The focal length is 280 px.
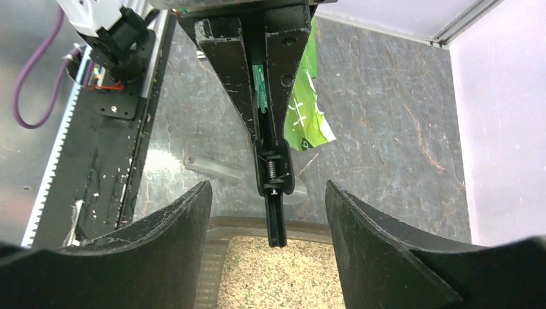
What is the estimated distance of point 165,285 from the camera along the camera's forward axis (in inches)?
3.31

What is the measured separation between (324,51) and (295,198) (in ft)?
1.176

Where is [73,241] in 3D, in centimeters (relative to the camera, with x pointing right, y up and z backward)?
(-32.0, -13.9, -44.3)

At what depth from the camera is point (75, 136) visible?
19.02 inches

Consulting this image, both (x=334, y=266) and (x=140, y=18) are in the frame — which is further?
(x=334, y=266)

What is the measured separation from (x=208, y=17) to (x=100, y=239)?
9.9cm

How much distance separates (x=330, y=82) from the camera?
639 millimetres

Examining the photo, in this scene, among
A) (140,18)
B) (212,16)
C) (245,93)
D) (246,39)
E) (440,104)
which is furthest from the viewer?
(440,104)

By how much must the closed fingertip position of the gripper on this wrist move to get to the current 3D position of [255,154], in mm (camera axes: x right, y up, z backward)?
(-9, 18, -36)

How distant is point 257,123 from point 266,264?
0.380 meters

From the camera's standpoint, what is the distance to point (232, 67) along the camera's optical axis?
145 millimetres

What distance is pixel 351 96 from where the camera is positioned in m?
0.641

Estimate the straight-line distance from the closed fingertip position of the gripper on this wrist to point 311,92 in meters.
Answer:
0.263

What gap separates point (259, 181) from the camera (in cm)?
17.9

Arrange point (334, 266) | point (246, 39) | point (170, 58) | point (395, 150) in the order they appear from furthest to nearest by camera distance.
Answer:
point (395, 150)
point (170, 58)
point (334, 266)
point (246, 39)

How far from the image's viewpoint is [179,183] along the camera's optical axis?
50.8cm

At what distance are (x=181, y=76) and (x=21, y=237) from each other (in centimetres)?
37.9

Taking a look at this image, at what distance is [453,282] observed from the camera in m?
0.051

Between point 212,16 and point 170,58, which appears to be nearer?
point 212,16

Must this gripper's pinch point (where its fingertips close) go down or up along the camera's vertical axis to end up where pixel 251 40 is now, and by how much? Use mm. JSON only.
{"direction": "up", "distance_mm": 78}

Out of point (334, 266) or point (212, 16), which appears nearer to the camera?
point (212, 16)

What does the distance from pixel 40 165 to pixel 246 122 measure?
465 mm

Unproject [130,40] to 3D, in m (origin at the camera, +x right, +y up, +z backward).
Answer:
(-0.219, 0.177, -0.425)

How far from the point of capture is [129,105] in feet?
1.682

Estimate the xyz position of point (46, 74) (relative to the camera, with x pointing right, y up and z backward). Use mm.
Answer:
(-412, 148, -503)

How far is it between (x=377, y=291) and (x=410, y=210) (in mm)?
591

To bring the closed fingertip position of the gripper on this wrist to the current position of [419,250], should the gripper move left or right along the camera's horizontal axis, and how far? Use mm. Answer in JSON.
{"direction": "right", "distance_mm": 34}
